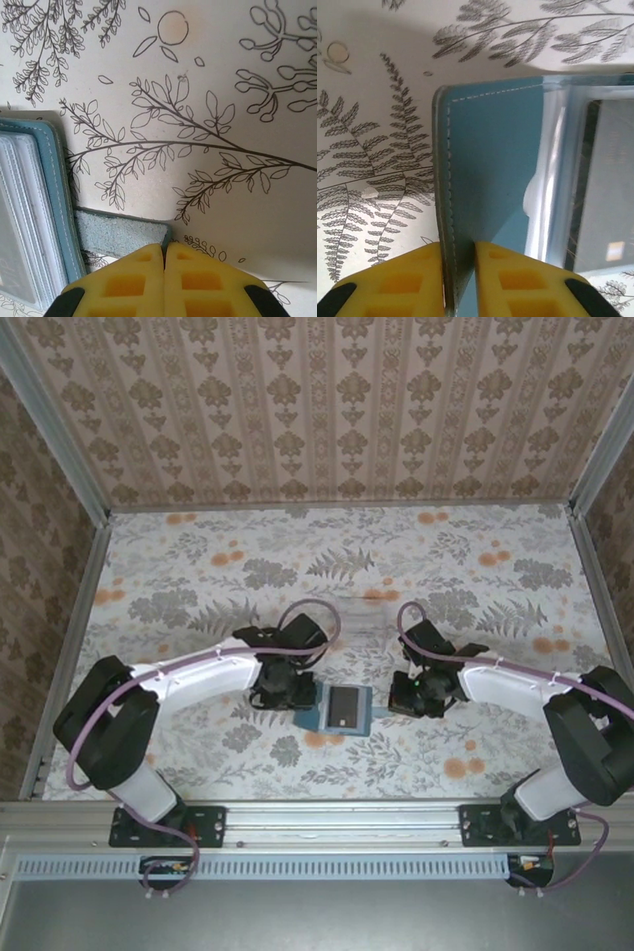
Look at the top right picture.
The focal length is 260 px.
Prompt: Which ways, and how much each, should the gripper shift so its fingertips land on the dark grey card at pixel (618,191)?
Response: right by 7.3 centimetres, up by 0.7 centimetres and forward by 3.0 centimetres

